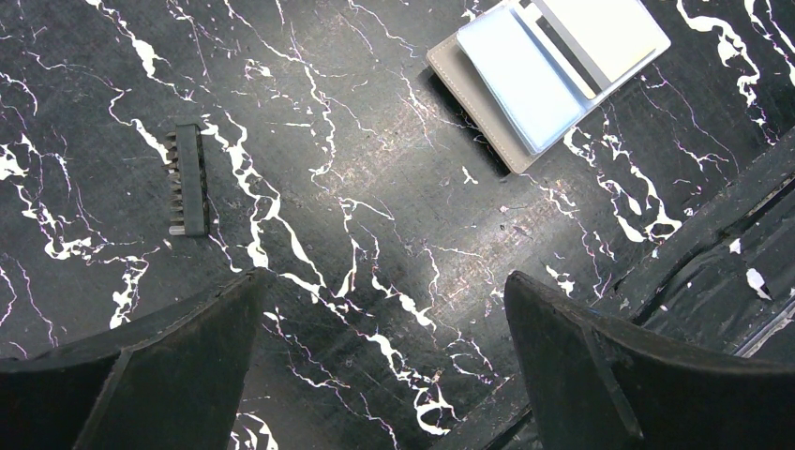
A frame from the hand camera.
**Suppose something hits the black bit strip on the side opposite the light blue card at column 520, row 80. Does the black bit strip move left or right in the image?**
Right.

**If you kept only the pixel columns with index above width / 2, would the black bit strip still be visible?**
No.

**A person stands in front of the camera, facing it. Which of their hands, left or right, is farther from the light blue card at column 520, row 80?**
Right.

